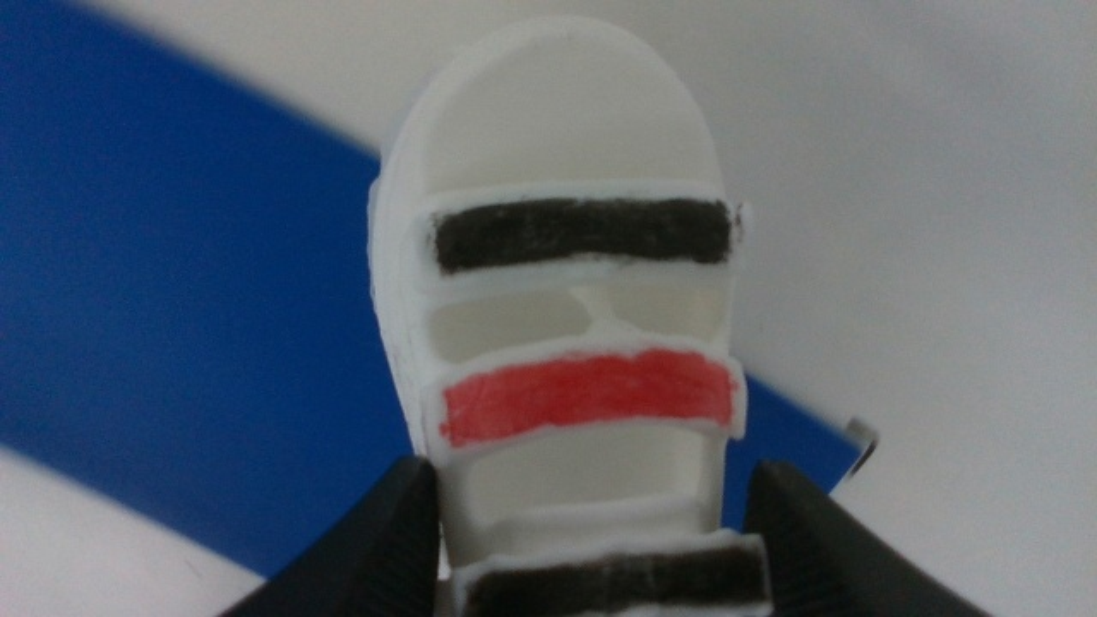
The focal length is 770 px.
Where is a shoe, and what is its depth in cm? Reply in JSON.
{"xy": [566, 345], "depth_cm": 9.9}
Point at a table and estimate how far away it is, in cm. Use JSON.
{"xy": [926, 206], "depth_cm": 16.8}
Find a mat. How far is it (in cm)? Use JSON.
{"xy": [173, 345], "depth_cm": 17.3}
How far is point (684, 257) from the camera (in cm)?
10.2
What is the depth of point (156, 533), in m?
0.186
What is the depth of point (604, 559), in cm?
9.3
